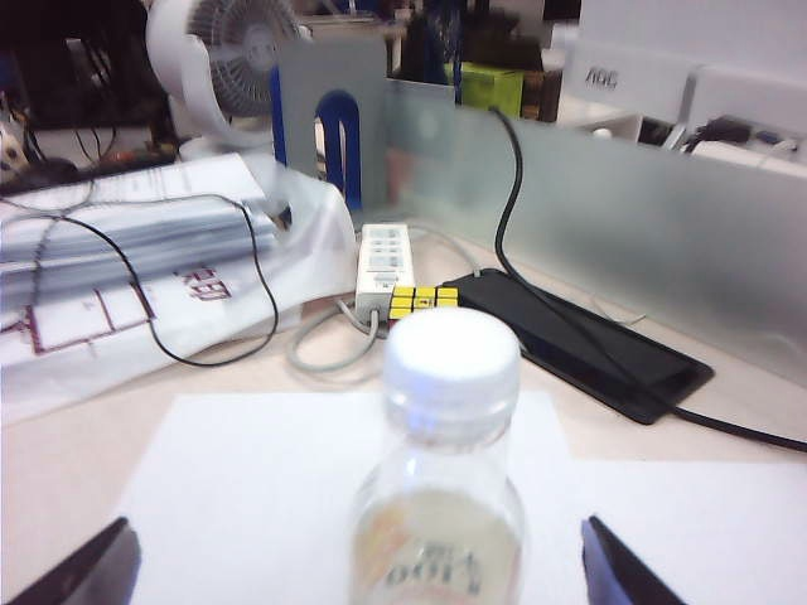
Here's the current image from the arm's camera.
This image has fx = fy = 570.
Operator: how much to move the arm left or right and up or down so it lines up with the plastic bottle
Measure in meters.
Robot: 0.016 m to the right and 0.077 m down
Operator: Distance from the jaw tips to the plastic bottle along the approach axis, in meters?
Robot: 0.055 m
